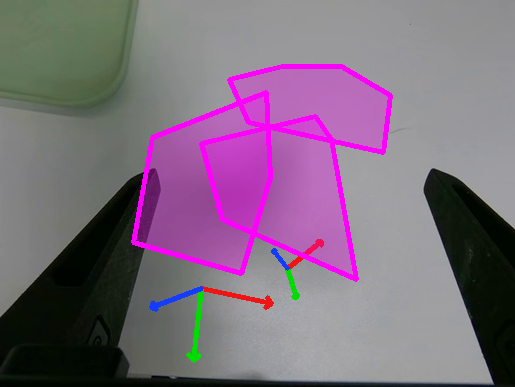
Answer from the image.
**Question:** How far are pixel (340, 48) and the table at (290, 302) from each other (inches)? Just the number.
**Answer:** 7.4

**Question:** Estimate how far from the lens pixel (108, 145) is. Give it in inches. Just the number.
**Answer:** 9.1

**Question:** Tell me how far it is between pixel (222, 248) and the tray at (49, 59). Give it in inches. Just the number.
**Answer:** 6.7

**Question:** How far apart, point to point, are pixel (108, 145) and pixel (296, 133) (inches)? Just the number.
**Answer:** 5.0

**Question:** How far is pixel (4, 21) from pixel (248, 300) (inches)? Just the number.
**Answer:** 9.6

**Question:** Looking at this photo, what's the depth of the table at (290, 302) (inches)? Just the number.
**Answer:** 9.4

